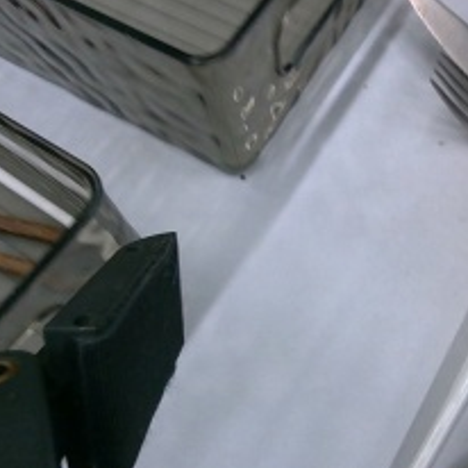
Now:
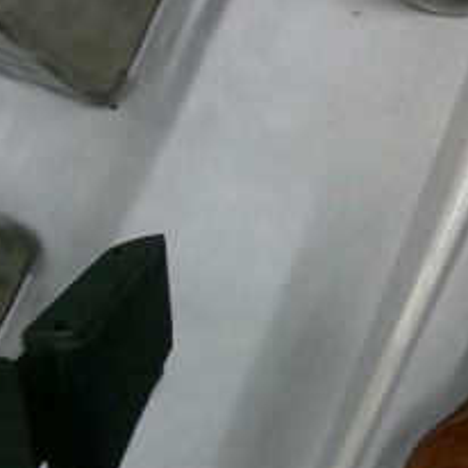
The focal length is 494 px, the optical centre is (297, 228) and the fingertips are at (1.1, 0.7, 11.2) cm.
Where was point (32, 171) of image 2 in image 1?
[167, 215]
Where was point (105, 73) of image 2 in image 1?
[248, 152]
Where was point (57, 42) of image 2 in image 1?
[235, 125]
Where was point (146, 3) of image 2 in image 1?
[283, 106]
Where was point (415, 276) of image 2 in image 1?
out of view
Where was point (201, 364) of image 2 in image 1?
[282, 397]
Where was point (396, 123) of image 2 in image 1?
[464, 230]
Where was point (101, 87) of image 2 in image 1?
[241, 161]
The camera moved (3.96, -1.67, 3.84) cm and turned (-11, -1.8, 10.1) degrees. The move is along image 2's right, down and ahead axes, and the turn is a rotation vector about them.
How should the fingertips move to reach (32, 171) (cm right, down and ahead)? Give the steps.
Match in image 1: (167, 215)
Lens distortion: small
Without the rotation = (167, 215) rotated by (11, 1.8, -10.1) degrees = (172, 142)
Shift in x = 172 - 32 = 140 px
Pixels from centre = 172 - 297 = -125 px
Depth = (focal length * move right - pixels from centre * move ahead) / shift = (494 * 3.96 - (-125) * 3.84) / 140 = (1956.24 - (-480)) / 140 = 2436.24 / 140 = 17.4 cm
Right of the camera = (x - centre x) * depth / focal length = (32 - 297) * 17.4 / 494 = -9.3 cm
Down from the camera = (y - centre y) * depth / focal length = (171 - 228) * 17.4 / 494 = -2.0 cm
Offset = (right, down, depth) - fingertips = (-9.3, -2.0, 17.4) - (1.1, 0.7, 11.2) = (-10.4, -2.7, 6.2) cm
If I closed now, would that point be between the fingertips? no
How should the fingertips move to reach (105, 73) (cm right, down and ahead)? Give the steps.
Match in image 1: (248, 152)
Lens distortion: small
Without the rotation = (248, 152) rotated by (11, 1.8, -10.1) degrees = (240, 61)
Shift in x = 240 - 105 = 135 px
Pixels from centre = 240 - 297 = -57 px
Depth = (focal length * move right - pixels from centre * move ahead) / shift = (494 * 3.96 - (-57) * 3.84) / 135 = (1956.24 - (-218.88)) / 135 = 2175.12 / 135 = 16.1 cm
Right of the camera = (x - centre x) * depth / focal length = (105 - 297) * 16.1 / 494 = -6.3 cm
Down from the camera = (y - centre y) * depth / focal length = (73 - 228) * 16.1 / 494 = -5.1 cm
Offset = (right, down, depth) - fingertips = (-6.3, -5.1, 16.1) - (1.1, 0.7, 11.2) = (-7.4, -5.8, 4.9) cm
If I closed now, would that point be between the fingertips? no
